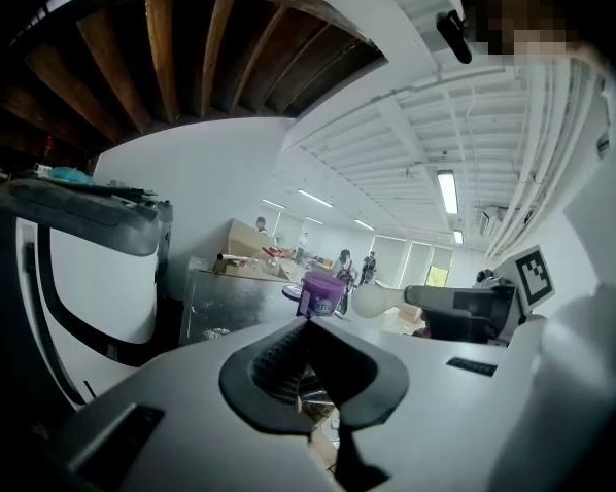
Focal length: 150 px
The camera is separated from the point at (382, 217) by 4.63 m.
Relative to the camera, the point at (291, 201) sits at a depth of 4.66 m.
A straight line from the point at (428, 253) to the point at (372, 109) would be 4.84 m long.
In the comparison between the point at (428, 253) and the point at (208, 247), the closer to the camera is the point at (208, 247).
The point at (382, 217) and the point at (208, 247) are 4.74 m apart.
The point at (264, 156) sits 1.55 m from the camera.
